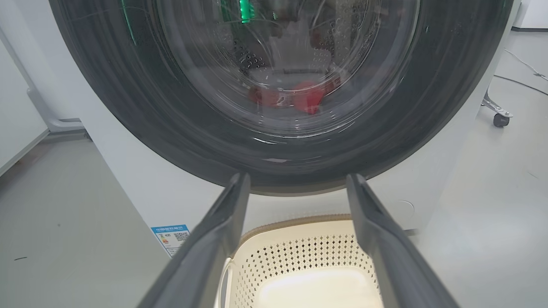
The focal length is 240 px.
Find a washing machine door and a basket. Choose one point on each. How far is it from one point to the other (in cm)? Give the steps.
Washing machine door: at (108, 95), depth ≈ 26.2 cm
Basket: at (303, 257), depth ≈ 48.3 cm
Gap in the image plane ≈ 34.3 cm
Depth gap = 48.3 - 26.2 = 22.1 cm
Total distance = sqrt(gap in the image plane^2 + depth gap^2) = sqrt(34.3^2 + 22.1^2) = 40.8 cm
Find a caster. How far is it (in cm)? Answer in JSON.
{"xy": [499, 117], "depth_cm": 95.6}
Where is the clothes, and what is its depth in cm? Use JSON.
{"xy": [305, 98], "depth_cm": 39.6}
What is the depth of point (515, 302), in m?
0.445
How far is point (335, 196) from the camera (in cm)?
44.6
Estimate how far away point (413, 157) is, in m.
0.417
